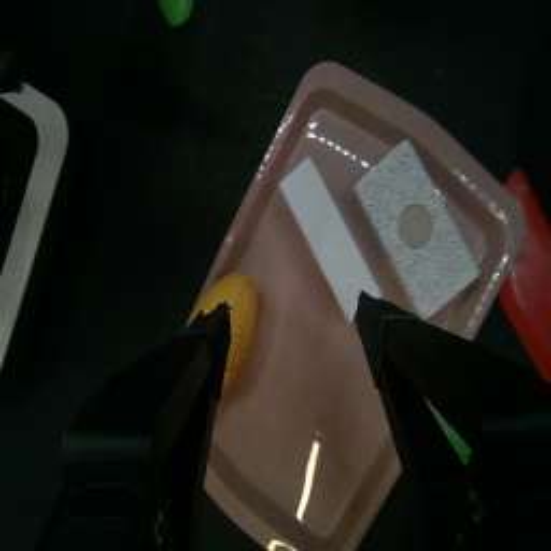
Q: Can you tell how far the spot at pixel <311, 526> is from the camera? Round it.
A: I'd estimate 0.22 m.
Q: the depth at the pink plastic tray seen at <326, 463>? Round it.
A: Roughly 0.22 m from the viewpoint.
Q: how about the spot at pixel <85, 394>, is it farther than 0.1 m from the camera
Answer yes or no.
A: Yes
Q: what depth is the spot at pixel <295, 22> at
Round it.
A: 0.23 m or so.
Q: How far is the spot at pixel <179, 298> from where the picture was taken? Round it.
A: 0.24 m.
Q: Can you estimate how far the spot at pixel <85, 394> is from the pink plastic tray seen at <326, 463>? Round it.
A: 0.18 m or so.
